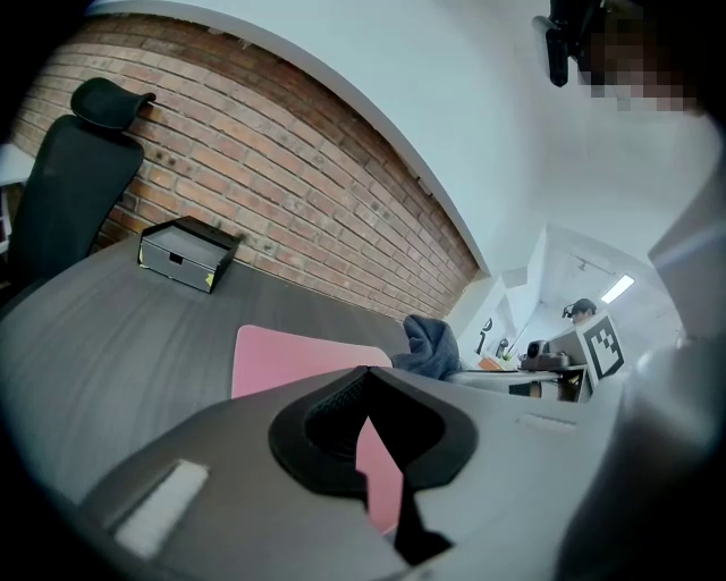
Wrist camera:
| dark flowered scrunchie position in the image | Not found. |
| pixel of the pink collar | Not in this picture. |
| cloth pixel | x=430, y=346 |
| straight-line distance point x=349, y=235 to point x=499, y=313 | 100.6 in. |
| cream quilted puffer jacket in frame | 0. |
